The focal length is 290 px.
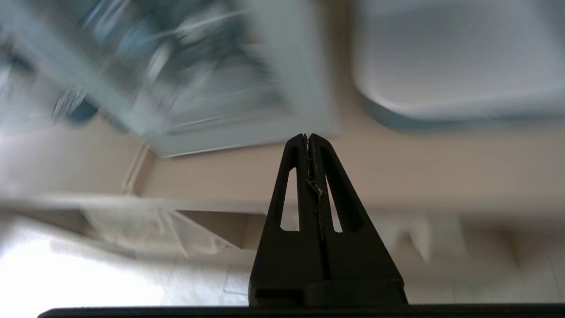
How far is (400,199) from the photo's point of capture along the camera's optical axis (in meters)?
0.436

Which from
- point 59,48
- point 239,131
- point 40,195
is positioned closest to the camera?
point 59,48

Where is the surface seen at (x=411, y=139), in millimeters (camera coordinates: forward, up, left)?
(481, 32, -216)

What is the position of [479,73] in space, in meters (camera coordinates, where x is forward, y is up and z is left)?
(0.503, 0.151, -0.347)

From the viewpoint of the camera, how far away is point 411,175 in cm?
45.0

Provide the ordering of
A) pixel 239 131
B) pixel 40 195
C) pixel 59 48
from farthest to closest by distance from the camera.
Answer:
pixel 40 195
pixel 239 131
pixel 59 48

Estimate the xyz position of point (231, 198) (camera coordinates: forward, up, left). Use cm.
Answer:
(53.4, -7.6, 9.7)

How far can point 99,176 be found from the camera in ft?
2.272

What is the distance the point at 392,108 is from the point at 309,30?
19.6 centimetres

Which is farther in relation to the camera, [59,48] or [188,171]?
[188,171]

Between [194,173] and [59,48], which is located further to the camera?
[194,173]

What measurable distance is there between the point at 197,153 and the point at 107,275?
4.815 ft

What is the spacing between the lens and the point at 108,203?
0.658 metres

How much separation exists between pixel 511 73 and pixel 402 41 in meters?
0.205

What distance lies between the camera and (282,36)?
353 millimetres

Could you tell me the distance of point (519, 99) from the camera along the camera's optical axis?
1.304 feet

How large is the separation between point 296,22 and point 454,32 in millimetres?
403

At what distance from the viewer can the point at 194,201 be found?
561mm

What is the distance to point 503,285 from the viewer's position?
0.778m

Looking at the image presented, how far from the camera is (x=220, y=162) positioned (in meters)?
0.587

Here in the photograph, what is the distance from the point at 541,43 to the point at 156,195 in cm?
77.0

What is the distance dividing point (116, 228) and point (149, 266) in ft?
1.476

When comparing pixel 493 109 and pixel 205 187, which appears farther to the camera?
pixel 205 187
